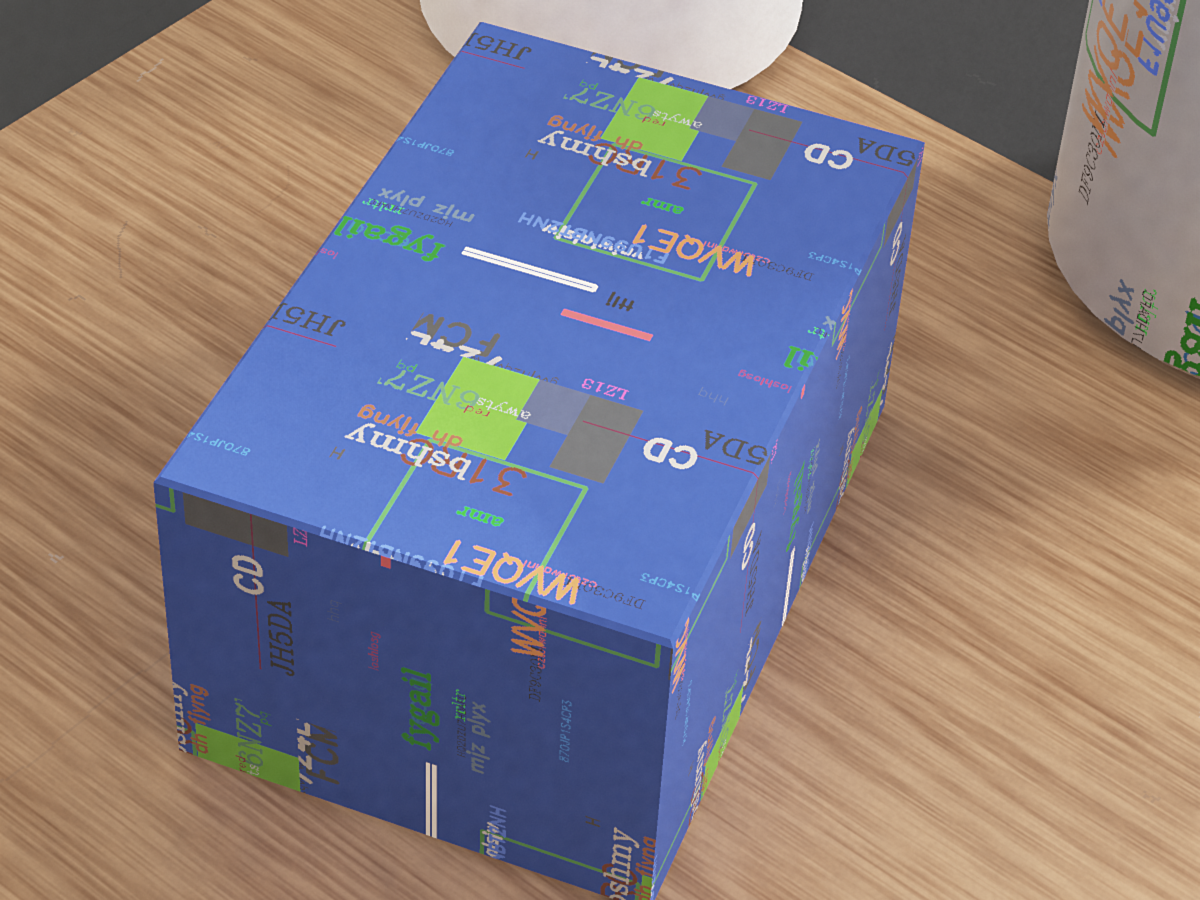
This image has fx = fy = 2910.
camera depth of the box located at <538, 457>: 42 cm.
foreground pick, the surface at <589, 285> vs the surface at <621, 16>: The surface at <589, 285>.
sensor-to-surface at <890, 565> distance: 49 cm.
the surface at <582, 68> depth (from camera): 49 cm.
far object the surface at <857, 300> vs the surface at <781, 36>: The surface at <781, 36>.
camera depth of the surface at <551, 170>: 47 cm.
